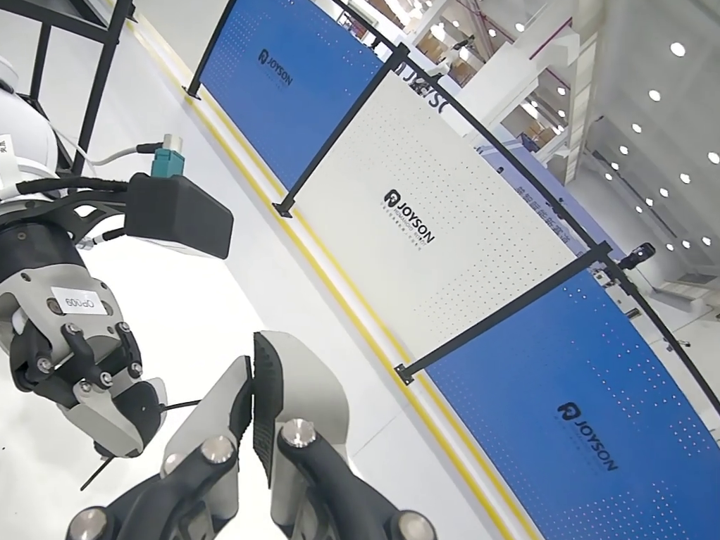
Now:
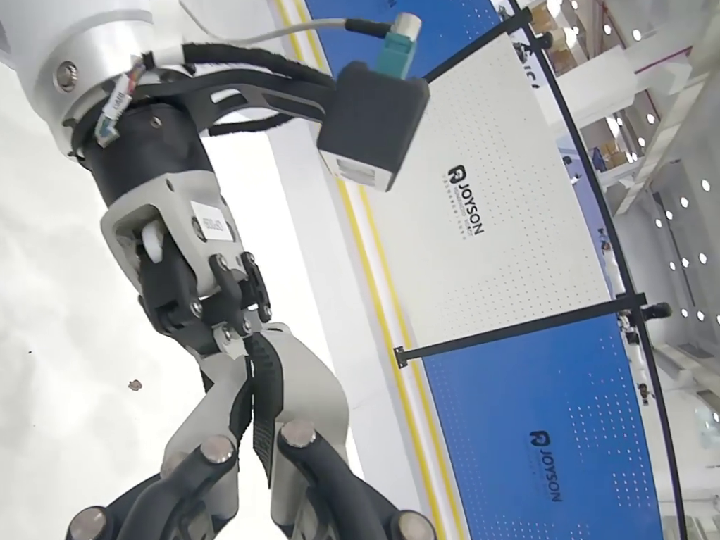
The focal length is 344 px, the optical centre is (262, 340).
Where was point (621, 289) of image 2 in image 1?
[584, 247]
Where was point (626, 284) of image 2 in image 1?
[586, 240]
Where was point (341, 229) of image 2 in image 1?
[309, 275]
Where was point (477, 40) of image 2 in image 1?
[368, 86]
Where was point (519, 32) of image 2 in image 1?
[403, 66]
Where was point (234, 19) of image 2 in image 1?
[163, 133]
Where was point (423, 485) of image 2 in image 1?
[474, 495]
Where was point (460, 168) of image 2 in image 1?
[393, 192]
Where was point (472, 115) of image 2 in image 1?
[387, 145]
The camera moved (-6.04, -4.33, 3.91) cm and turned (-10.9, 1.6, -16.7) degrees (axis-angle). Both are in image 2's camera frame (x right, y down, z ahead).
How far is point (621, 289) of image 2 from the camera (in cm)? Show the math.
Same point in image 1: (584, 247)
Lens distortion: too large to triangulate
Estimated depth ≈ 132.8 cm
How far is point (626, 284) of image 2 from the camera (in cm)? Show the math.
Same point in image 1: (586, 240)
Lens distortion: too large to triangulate
Estimated depth ≈ 132.3 cm
